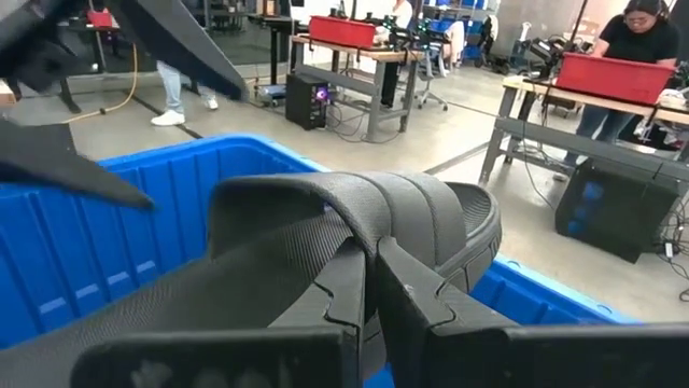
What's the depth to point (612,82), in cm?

208.0 centimetres

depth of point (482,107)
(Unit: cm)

498.4 centimetres

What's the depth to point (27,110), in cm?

344.0 centimetres

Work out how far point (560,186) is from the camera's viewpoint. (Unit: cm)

284.7 centimetres

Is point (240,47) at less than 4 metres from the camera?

No

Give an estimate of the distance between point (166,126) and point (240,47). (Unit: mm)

2204 millimetres

